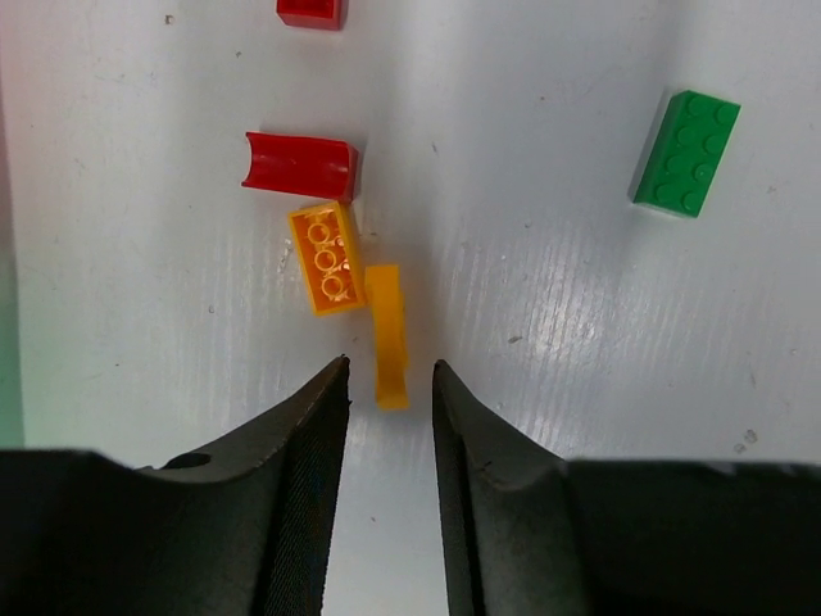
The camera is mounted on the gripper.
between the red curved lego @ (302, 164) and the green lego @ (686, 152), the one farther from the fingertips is the green lego.
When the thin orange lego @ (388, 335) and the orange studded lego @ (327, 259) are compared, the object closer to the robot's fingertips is the thin orange lego.
